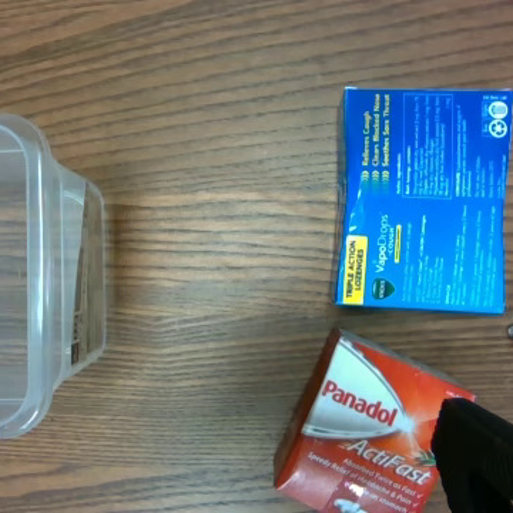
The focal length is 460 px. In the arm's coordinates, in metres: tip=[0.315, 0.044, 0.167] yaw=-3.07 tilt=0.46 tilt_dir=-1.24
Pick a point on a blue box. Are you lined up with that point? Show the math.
Blue box: at (426, 137)
Where the gripper would land: (247, 320)
Error right in the image: about 0.090 m
Error up in the image: about 0.097 m
Image right, in the arm's axes = (cos(yaw), sin(yaw)) = (cos(-3.07), sin(-3.07)) = (-0.997, -0.072)
Image up, in the arm's axes = (-sin(yaw), cos(yaw)) = (0.072, -0.997)
Move = error right * image right + error up * image up = 0.090 * (-0.997, -0.072) + 0.097 * (0.072, -0.997) = (-0.083, -0.103) m
Target = tip + move = (0.315, 0.044) + (-0.083, -0.103) = (0.232, -0.059) m
Length of the move = sqrt((-0.083)^2 + (-0.103)^2) = 0.132 m
Lined up (within 0.02 m)? 0.132 >= 0.02, so no
